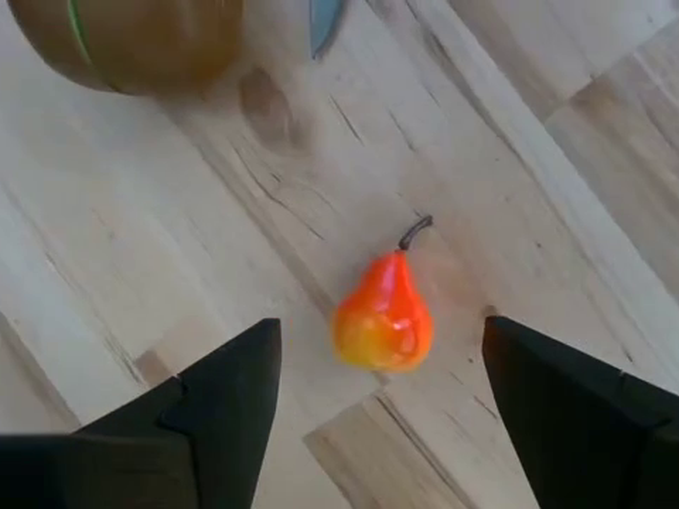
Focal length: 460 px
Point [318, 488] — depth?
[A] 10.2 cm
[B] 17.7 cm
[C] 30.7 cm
B
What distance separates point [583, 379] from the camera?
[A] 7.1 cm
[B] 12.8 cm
A
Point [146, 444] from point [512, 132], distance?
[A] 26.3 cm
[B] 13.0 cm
B
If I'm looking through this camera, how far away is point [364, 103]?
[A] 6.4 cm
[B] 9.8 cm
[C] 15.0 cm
C
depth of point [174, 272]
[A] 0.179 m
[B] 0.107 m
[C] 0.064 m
A
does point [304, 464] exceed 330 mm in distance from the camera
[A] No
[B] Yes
A
